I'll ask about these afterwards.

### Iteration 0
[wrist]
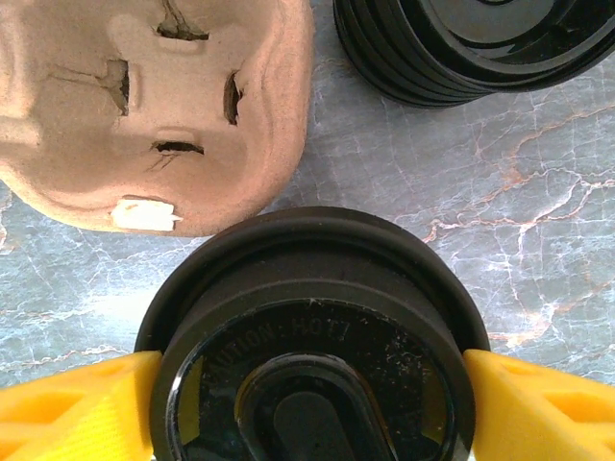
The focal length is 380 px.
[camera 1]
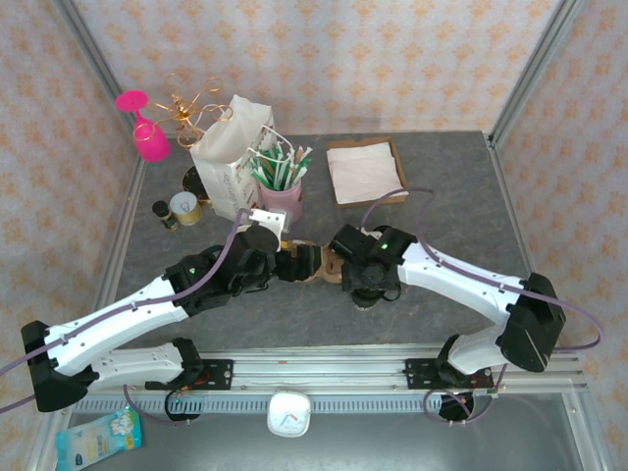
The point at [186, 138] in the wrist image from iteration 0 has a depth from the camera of 159 millimeters.

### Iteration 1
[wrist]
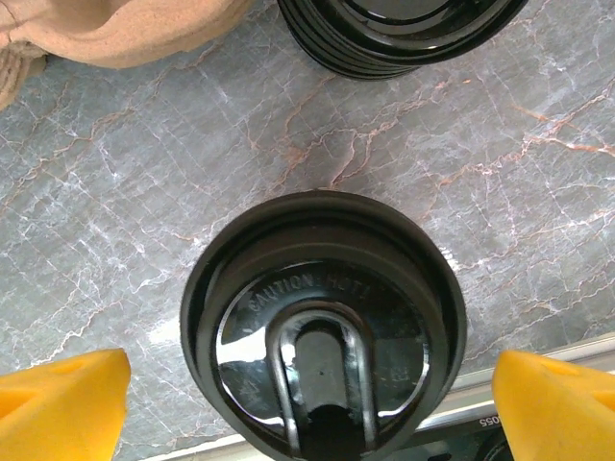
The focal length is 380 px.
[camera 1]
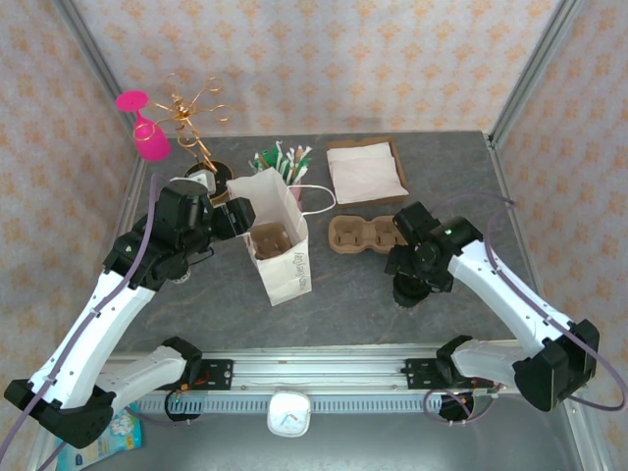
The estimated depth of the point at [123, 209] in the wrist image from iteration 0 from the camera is 125 millimeters.
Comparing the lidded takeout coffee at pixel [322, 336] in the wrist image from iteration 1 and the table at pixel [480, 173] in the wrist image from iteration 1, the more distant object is the table.
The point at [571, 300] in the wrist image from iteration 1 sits 228 millimeters from the camera.
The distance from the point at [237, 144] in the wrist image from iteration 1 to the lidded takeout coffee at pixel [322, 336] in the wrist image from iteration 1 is 144 millimeters.
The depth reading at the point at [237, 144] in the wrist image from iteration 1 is 211 millimeters.
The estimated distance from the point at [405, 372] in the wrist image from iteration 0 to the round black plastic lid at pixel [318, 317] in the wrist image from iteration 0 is 22 millimeters.
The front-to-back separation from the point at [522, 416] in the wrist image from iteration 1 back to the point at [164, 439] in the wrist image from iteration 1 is 181 millimeters.
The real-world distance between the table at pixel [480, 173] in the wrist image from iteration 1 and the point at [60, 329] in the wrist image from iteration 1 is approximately 280 millimeters.
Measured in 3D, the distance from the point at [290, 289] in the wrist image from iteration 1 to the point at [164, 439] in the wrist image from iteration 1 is 234 millimeters.
